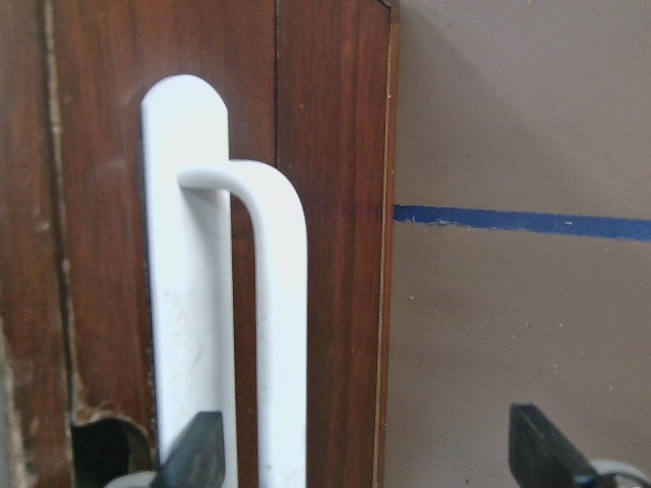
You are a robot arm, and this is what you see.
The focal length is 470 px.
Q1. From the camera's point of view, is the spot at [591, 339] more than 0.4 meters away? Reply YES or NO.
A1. NO

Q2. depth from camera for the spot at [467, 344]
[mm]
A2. It's 260 millimeters away.

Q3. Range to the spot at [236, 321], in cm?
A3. Close to 15 centimeters.

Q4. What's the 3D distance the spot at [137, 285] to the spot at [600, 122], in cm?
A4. Around 21 centimeters, point to point.

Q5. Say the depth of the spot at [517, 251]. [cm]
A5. 24 centimeters or so.

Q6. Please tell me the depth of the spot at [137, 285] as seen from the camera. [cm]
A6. Close to 12 centimeters.

